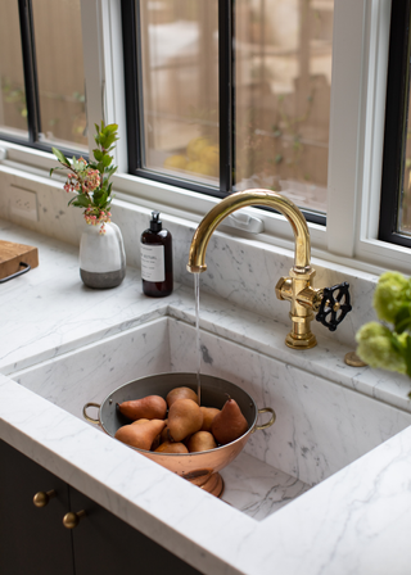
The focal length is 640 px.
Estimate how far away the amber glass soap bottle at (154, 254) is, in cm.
147.4
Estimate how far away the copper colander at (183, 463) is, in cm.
122.2
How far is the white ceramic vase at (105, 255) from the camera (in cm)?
154.1
